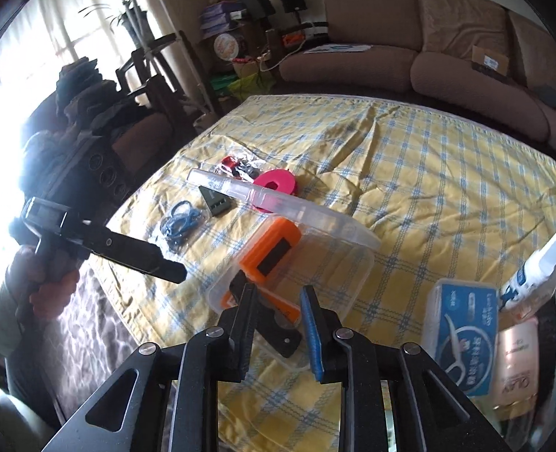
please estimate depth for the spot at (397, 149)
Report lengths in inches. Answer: 10.2 inches.
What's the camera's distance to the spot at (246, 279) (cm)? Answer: 18.5 centimeters.
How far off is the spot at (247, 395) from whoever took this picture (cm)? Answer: 13.3 centimeters.
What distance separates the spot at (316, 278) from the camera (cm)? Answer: 18.5 centimeters.
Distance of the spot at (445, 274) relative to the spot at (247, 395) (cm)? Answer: 19.0 centimeters.
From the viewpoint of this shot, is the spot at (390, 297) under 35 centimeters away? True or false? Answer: True.
